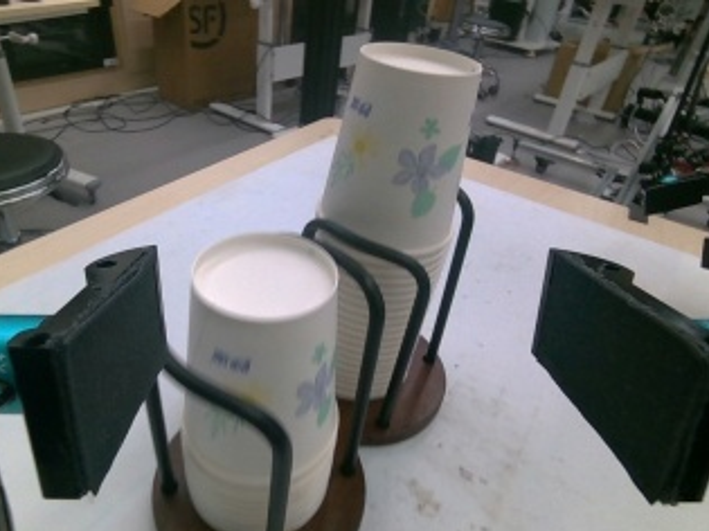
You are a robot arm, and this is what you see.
gripper aperture needed for the top cup located at (395,176)? Round it.
Approx. 6 centimetres
How long is the top cup located at (395,176), as best you can tell? Round it.
Approx. 9 centimetres
I'd like the distance from the camera to the top cup located at (395,176). Round it.
Approx. 21 centimetres
